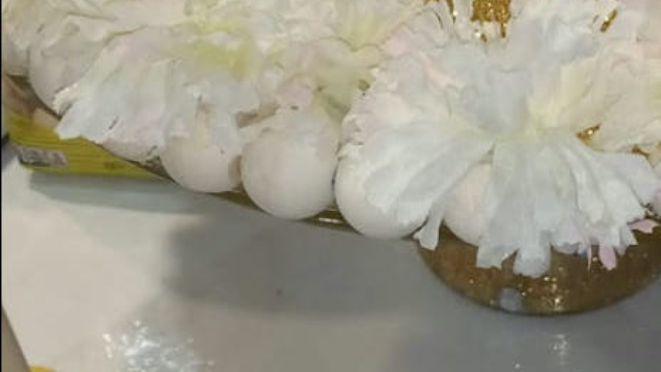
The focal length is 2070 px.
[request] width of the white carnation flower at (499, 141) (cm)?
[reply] about 6.0 centimetres
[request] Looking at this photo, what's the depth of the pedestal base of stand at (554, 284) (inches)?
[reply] about 23.9 inches
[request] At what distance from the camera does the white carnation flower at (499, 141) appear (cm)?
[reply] about 46.6 centimetres
